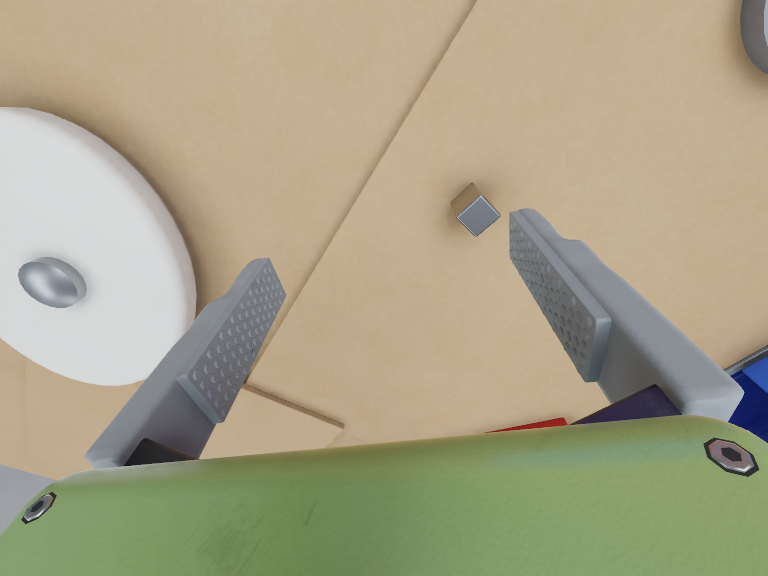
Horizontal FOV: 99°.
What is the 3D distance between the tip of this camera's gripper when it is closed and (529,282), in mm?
59

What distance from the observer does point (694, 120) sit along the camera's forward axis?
0.752ft

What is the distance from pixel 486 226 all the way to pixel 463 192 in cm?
3.6

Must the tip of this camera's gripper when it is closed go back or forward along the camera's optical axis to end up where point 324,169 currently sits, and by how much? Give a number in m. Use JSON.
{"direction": "forward", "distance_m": 0.119}

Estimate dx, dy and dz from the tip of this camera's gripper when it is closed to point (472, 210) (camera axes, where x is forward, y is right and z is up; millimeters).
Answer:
(89, 62, 42)

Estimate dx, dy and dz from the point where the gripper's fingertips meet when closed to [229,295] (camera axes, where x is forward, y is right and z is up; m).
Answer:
(-0.023, -0.060, -0.016)

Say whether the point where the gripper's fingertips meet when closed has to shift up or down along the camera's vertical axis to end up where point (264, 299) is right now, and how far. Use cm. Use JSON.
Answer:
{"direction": "down", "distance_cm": 1.8}

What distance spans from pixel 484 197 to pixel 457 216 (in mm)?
22

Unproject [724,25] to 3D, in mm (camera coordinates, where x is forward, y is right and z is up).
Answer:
(201, 210, 162)

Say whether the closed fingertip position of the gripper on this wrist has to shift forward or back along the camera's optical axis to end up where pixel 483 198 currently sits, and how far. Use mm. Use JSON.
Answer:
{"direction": "forward", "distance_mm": 84}

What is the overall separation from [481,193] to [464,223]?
0.024 metres

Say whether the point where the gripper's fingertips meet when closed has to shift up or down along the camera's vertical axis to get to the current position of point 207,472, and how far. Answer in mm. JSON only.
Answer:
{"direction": "down", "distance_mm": 42}

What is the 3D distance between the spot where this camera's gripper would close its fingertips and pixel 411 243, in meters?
0.147

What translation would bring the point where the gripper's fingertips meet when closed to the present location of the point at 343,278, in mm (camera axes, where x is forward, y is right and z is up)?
(165, -40, -4)

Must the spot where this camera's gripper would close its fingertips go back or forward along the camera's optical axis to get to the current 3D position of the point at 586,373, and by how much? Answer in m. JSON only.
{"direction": "back", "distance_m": 0.062}

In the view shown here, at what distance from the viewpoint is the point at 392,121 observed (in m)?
0.243

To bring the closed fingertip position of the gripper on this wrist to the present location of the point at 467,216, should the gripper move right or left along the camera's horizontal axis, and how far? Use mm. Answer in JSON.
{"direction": "right", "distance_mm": 59}

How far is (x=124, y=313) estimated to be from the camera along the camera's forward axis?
29.5cm

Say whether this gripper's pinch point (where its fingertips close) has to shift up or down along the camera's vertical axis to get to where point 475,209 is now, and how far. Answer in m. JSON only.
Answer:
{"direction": "up", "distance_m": 0.043}

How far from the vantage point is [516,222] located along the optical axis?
124 mm
